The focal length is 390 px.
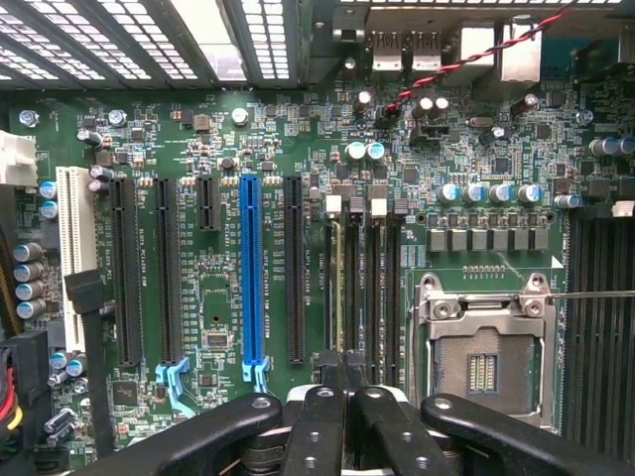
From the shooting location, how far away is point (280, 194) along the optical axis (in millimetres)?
194

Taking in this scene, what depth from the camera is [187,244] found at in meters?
0.194

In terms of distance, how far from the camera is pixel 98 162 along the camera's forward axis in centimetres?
18.7

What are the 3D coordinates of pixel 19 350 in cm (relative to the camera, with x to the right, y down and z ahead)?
(-13.5, 4.9, 17.6)

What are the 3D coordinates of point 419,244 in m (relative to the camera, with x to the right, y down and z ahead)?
(0.052, 0.001, 0.197)

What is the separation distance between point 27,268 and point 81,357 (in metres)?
0.050

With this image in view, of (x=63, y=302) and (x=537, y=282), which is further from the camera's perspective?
(x=537, y=282)

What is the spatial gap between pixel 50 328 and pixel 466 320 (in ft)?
0.680

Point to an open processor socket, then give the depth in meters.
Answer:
[484, 362], 0.200 meters

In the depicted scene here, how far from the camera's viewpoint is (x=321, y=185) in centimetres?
19.4

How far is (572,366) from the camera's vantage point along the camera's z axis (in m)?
0.203

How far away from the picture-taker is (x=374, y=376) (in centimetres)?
19.9

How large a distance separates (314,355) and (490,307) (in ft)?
0.304

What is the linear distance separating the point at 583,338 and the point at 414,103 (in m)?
0.151

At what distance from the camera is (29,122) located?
0.185 meters

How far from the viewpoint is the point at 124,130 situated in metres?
0.189
